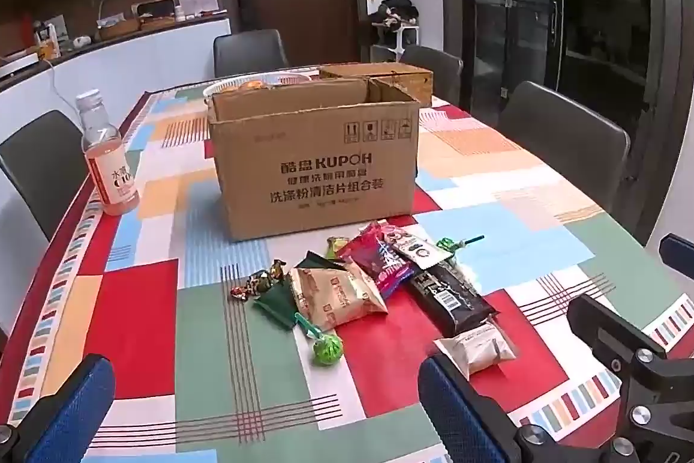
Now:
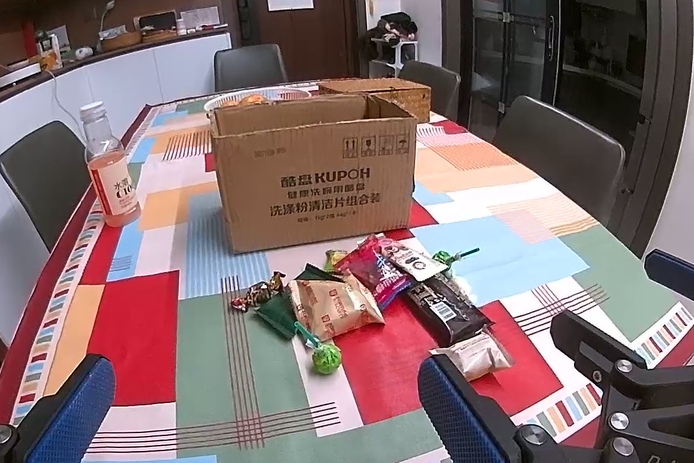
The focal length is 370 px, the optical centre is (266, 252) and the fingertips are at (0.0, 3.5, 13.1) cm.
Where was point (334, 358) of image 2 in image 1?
[335, 348]
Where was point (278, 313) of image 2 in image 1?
[278, 302]
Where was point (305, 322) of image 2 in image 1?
[305, 312]
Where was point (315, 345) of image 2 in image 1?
[316, 336]
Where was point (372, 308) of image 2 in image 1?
[374, 297]
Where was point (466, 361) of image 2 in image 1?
[471, 352]
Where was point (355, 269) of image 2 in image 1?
[358, 257]
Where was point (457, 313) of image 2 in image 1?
[462, 302]
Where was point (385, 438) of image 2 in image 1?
[388, 432]
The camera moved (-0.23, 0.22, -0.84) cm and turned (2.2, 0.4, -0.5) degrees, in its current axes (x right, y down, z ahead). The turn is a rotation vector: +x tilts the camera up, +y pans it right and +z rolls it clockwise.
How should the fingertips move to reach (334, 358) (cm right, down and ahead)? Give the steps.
In image 1: (335, 348)
Lens distortion: small
Corrected for the turn = (335, 348) rotated by (-2.2, -0.4, 0.5) degrees = (332, 364)
Shift in y = 364 - 358 = 6 px, too small to triangulate
Depth by eye ≈ 29.4 cm
Right of the camera ≈ 5.6 cm
Down from the camera ≈ 8.7 cm
From the fingertips = (right, down, depth) - fingertips = (5.6, 8.7, 29.4) - (0.0, 3.5, 13.1) = (5.6, 5.2, 16.3) cm
Between the fingers? no
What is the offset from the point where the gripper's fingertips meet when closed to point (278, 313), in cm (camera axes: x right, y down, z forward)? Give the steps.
In image 1: (278, 302)
Lens distortion: small
Corrected for the turn = (278, 302) rotated by (-2.2, -0.4, 0.5) degrees = (275, 317)
Shift in y = 317 - 313 = 4 px, too small to triangulate
Depth by eye ≈ 36.0 cm
Right of the camera = (x - centre x) × depth / focal length = (278 - 266) × 36.0 / 370 = 1.2 cm
Down from the camera = (y - centre y) × depth / focal length = (313 - 252) × 36.0 / 370 = 5.9 cm
From the fingertips = (right, down, depth) - fingertips = (1.2, 5.9, 36.0) - (0.0, 3.5, 13.1) = (1.2, 2.4, 22.9) cm
Between the fingers? no
